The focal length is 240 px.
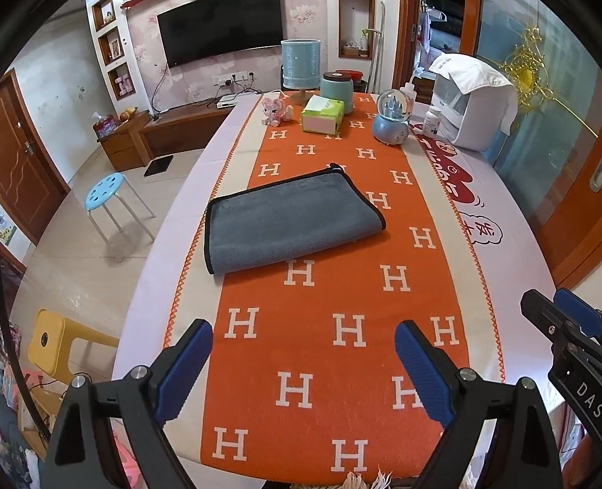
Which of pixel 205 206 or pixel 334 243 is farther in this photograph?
pixel 205 206

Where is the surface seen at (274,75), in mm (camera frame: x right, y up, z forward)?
(-237, 1541, 1817)

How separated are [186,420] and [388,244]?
416 mm

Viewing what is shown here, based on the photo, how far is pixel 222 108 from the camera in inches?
70.12

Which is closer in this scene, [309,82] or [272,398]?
[272,398]

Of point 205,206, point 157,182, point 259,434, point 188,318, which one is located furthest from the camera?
point 157,182

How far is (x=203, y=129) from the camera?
1897mm

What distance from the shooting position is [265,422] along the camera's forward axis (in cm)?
24.0

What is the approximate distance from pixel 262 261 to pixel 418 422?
32.4 cm

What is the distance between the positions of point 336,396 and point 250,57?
2393mm

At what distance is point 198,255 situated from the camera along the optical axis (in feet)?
1.30

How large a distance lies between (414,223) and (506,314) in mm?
250

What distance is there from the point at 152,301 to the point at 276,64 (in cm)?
220.1

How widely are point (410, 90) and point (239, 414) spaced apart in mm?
957

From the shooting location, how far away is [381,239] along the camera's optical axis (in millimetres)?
405

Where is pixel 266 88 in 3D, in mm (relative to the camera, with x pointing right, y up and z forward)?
(-319, 1454, 1918)

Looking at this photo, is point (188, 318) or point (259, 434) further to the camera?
point (188, 318)

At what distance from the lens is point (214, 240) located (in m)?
0.39

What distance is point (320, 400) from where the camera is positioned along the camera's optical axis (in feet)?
0.84

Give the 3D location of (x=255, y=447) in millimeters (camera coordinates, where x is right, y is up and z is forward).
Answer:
(-57, -249, 219)

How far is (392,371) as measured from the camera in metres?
0.27

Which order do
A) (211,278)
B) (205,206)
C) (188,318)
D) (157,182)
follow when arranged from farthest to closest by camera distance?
(157,182) → (205,206) → (211,278) → (188,318)

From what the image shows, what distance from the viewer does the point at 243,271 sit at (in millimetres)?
376
